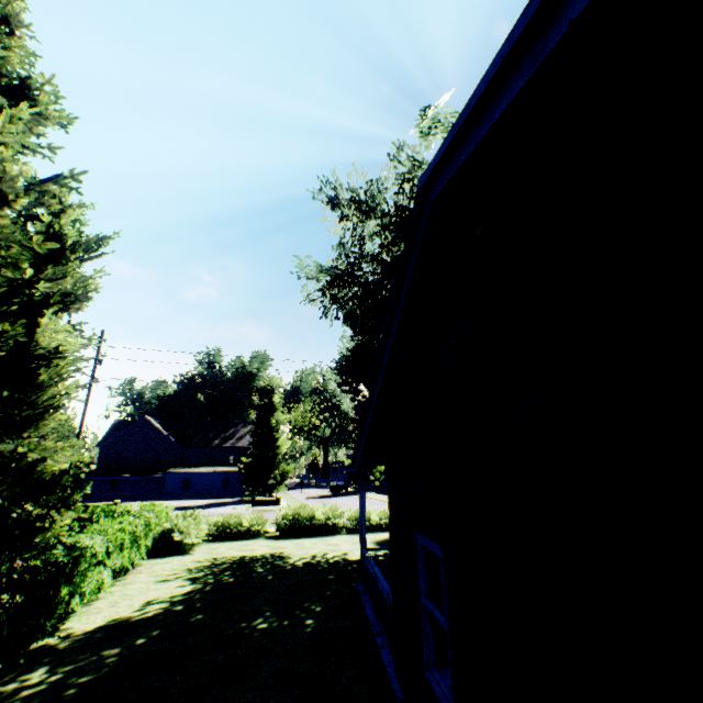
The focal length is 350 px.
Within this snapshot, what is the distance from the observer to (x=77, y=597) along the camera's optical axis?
857cm

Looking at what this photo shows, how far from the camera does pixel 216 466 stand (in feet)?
167

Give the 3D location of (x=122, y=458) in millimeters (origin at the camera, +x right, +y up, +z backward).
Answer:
(-32761, -15320, -50281)

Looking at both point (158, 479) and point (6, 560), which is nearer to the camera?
point (6, 560)

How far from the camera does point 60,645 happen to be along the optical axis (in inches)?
297

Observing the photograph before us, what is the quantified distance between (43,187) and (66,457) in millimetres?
6952

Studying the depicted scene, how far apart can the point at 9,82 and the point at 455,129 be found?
10.9m

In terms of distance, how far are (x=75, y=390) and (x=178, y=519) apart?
10.2m

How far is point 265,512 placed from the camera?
30.5m

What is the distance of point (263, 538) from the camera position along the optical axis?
746 inches

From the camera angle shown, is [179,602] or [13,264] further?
[179,602]

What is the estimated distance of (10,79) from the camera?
7.74 metres

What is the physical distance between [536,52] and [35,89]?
35.5 ft

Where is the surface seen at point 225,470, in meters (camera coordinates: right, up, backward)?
(-17.32, -16.41, -48.41)

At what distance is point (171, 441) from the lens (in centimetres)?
5197

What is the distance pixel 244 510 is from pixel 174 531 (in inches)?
673

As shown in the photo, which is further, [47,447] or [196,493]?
[196,493]

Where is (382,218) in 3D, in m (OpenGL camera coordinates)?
(1.81, 7.70, -20.28)

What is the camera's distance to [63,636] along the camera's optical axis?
7930mm

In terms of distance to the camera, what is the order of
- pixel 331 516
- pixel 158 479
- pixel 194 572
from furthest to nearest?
1. pixel 158 479
2. pixel 331 516
3. pixel 194 572

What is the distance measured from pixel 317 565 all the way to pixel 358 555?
7.39 ft

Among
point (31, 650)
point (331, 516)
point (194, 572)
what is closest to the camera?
point (31, 650)

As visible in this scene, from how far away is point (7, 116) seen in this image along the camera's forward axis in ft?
20.9
